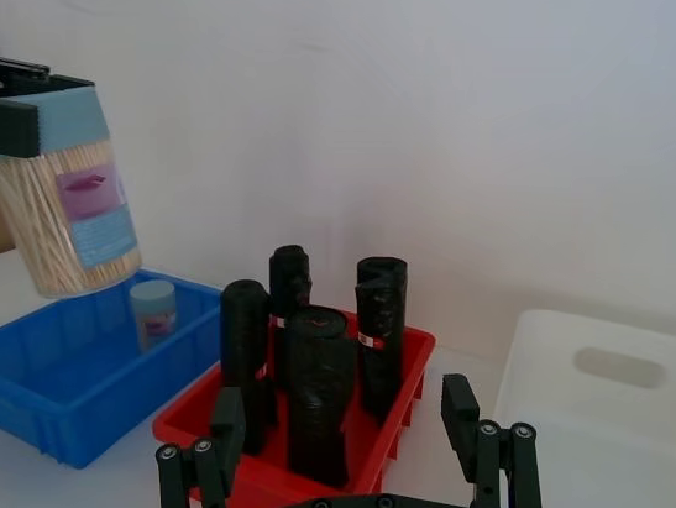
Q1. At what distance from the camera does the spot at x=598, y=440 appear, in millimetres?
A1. Somewhere near 467 mm.

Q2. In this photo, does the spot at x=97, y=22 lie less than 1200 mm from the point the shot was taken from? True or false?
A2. True

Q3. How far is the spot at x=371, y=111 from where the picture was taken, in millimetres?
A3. Estimated at 562 mm.

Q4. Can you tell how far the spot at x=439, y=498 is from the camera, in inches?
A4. Looks like 16.2 in.

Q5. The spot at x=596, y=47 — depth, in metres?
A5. Maybe 0.445 m.

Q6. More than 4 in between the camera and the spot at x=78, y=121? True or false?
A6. True

